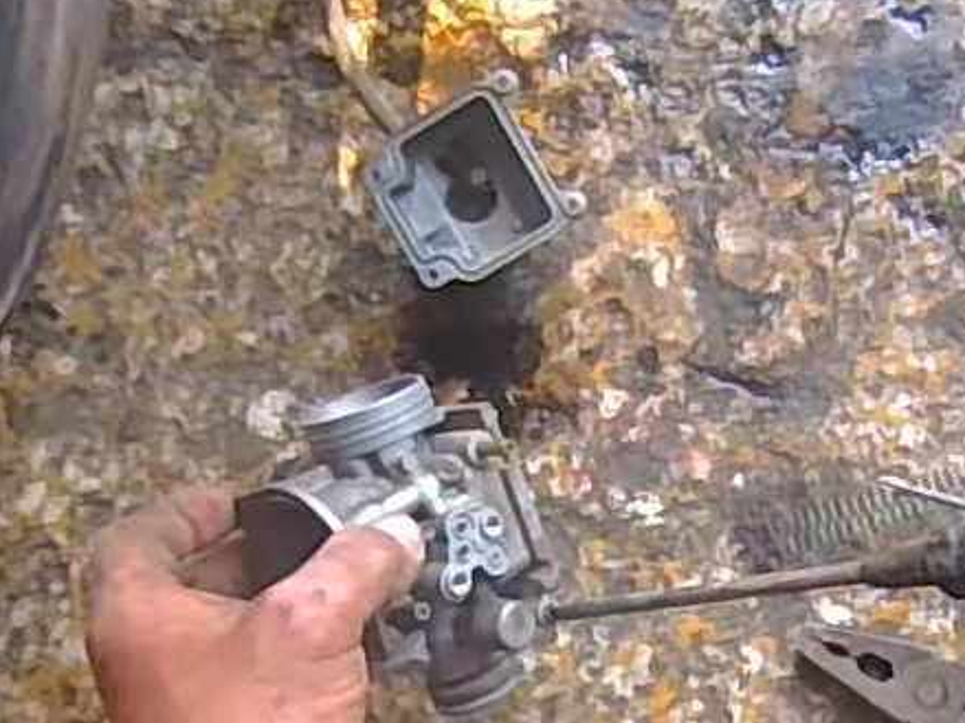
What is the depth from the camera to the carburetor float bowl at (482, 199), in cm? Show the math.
Edges: (391, 241), (534, 147)
True size across the view ~ 6.5 cm
Size in pixels = sqrt((534 - 391)**2 + (241 - 147)**2) = 171 px
Focal length ~ 1270 px
Distance = focal length * true size / size in pixels = 1270 * 6.5 / 171 = 48.3 cm
